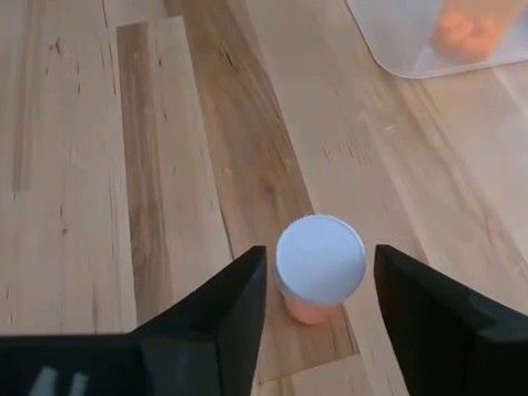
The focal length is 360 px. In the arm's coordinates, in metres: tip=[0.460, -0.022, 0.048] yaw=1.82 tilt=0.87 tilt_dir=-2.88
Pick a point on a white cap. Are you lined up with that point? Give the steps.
White cap: at (319, 262)
Spot straight below the gripper: (328, 258)
Gap right in the picture ≈ -0.004 m
Gap up in the picture ≈ -0.004 m
Picture right, in the arm's axes = (cos(yaw), sin(yaw)) = (cos(1.82), sin(1.82)) = (-0.247, 0.969)
Picture up, in the arm's axes = (-sin(yaw), cos(yaw)) = (-0.969, -0.247)
Move = gap right × picture right + gap up × picture up = -0.004 × (-0.247, 0.969) + (-0.004) × (-0.969, -0.247) = (0.005, -0.003) m
New position = tip + move = (0.460, -0.022) + (0.005, -0.003) = (0.465, -0.025) m
Distance to move = √(0.005² + (-0.003)²) = 0.006 m
Lined up (within 0.02 m)? 0.006 < 0.02, so yes
